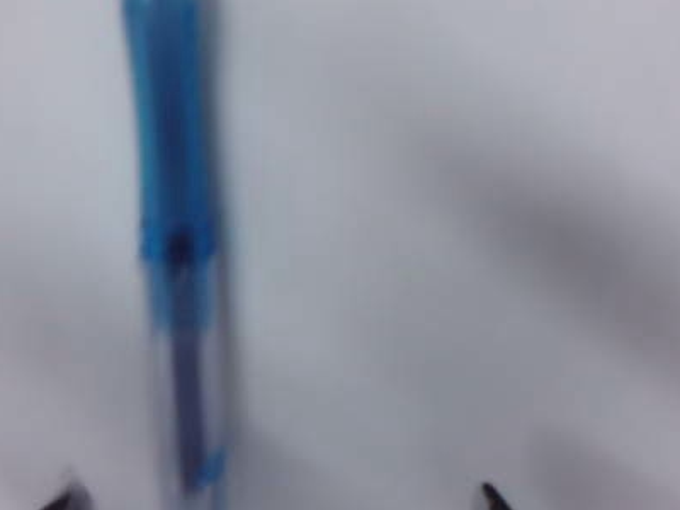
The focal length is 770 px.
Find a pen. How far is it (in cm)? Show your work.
Location: (179, 247)
Edges: (141, 227), (217, 222)
Apparent size = sqrt((217 - 141)**2 + (227 - 222)**2) = 76 px
Physical size ~ 1.1 cm
Depth = focal length * physical size / apparent size = 770 * 1.1 / 76 = 11.1 cm
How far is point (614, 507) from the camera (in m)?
0.128
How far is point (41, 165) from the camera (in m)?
0.122
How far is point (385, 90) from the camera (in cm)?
11.1
